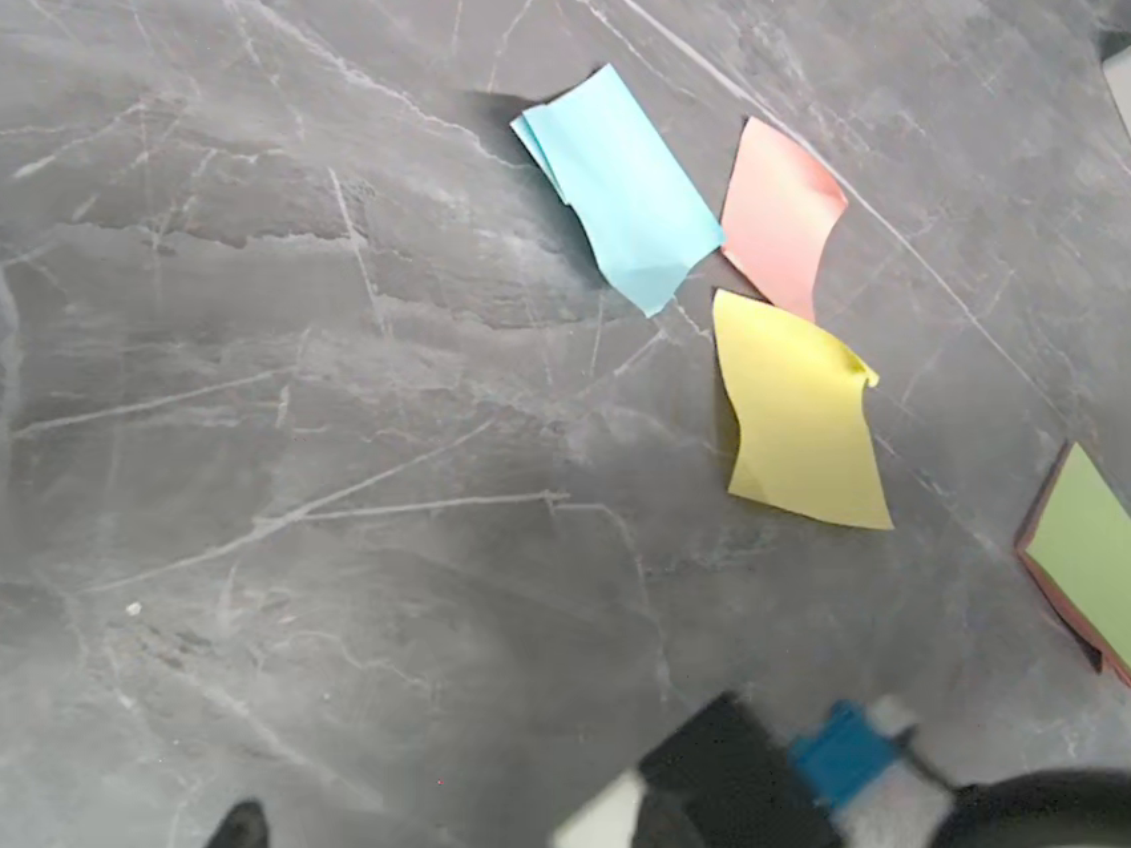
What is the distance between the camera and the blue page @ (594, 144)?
Around 317mm.
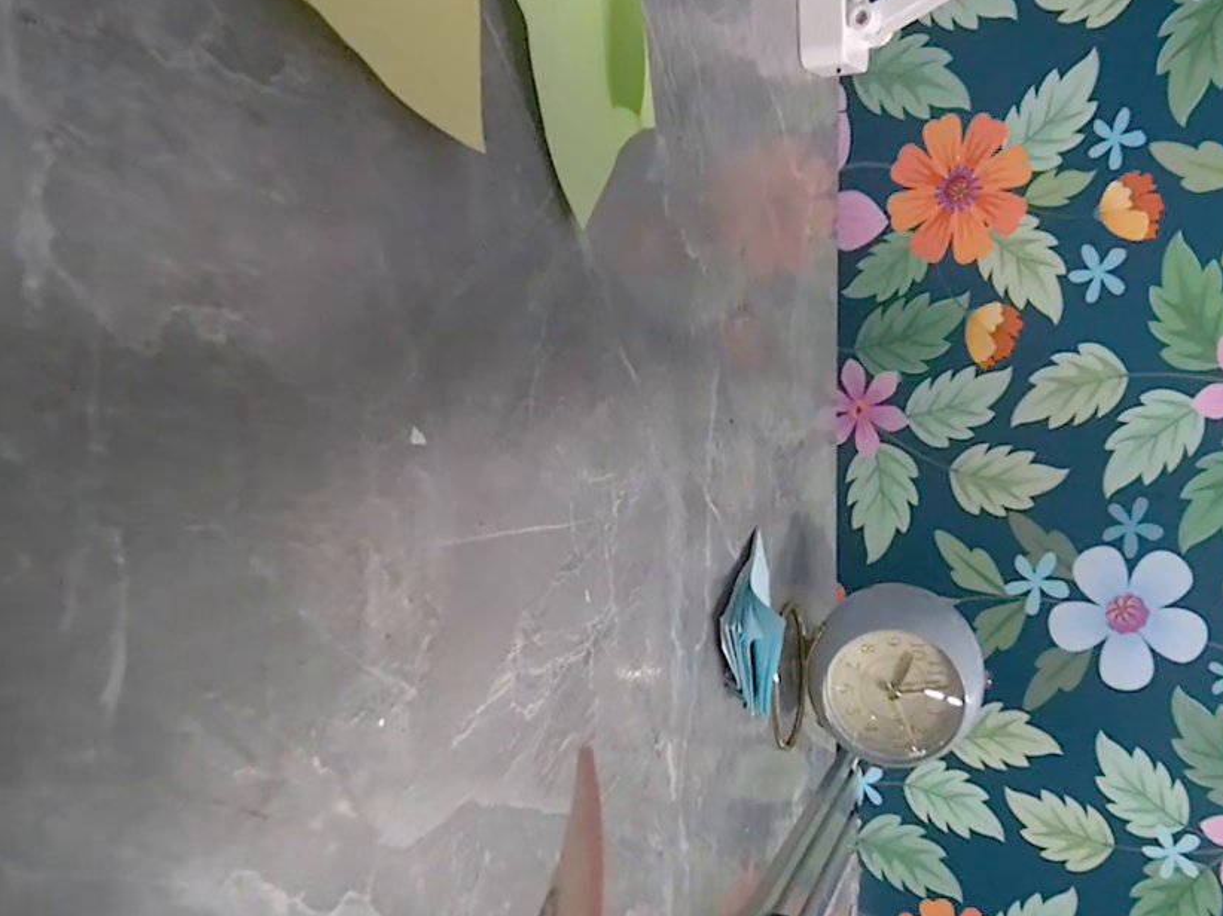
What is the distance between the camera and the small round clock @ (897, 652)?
Around 503mm.
